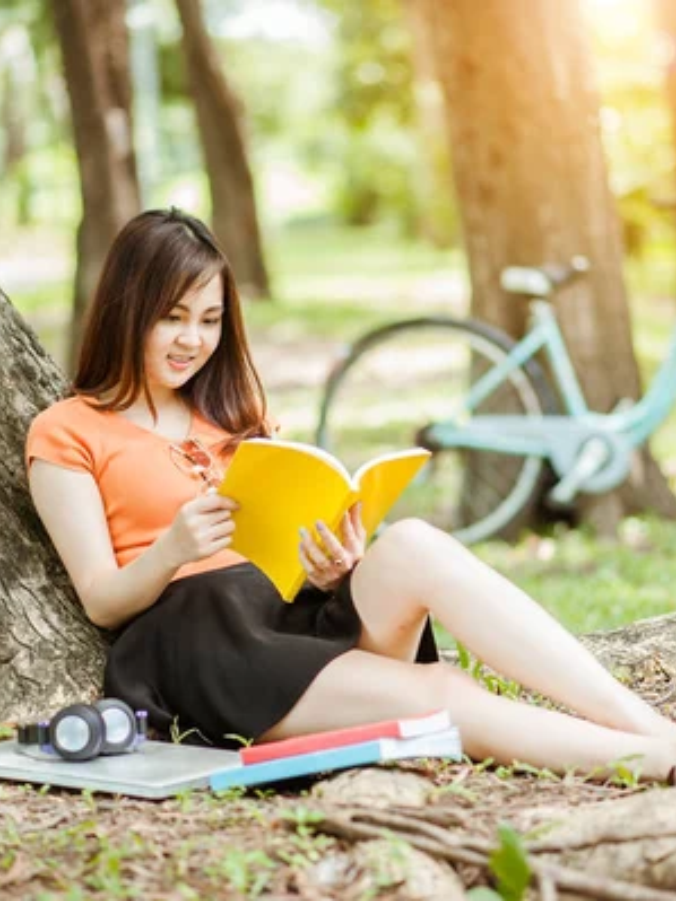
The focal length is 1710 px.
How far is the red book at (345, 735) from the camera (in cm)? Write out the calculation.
Edges: (240, 755), (451, 721)
Physical size ≈ 39.5 cm
Size in the image = sqrt((451 - 240)^2 + (755 - 721)^2) = 214 px
Distance from the camera = focal length * physical size / size in the image = 1710 * 39.5 / 214 = 315.6 cm
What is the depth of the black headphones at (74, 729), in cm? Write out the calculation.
Edges: (17, 741), (147, 720)
Physical size ≈ 25.4 cm
Size in the image = sqrt((147 - 17)^2 + (741 - 720)^2) = 132 px
Distance from the camera = focal length * physical size / size in the image = 1710 * 25.4 / 132 = 329.0 cm
